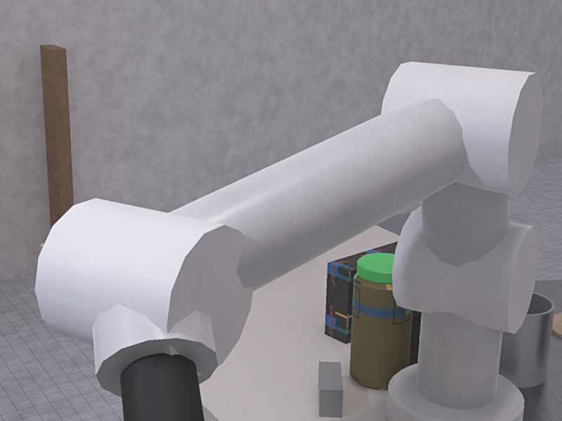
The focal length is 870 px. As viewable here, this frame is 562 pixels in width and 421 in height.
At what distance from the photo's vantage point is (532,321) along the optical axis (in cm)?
96.0

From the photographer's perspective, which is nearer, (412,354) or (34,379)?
(412,354)

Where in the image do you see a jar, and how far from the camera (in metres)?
[378,325], 0.943 metres

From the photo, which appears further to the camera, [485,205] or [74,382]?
[74,382]

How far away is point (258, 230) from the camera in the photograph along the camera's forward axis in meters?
0.62

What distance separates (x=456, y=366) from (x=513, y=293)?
0.10 meters

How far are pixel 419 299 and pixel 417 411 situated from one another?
11.2 cm

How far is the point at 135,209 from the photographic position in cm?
62.1

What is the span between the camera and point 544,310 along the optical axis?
100.9 cm

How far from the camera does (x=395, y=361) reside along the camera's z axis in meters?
0.96

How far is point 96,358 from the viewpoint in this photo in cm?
57.3

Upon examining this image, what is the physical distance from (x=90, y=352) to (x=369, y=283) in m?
1.92

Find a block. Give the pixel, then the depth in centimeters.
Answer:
[330,389], 90.4 centimeters

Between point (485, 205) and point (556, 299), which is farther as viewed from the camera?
point (556, 299)

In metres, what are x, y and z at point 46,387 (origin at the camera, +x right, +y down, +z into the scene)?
(-0.670, 0.506, 2.480)

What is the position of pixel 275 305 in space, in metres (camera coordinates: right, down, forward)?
(-0.008, 0.131, 1.194)

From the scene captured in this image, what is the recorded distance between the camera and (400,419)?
0.88 m

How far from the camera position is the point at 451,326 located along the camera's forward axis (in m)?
0.84

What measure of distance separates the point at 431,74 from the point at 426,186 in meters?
0.11
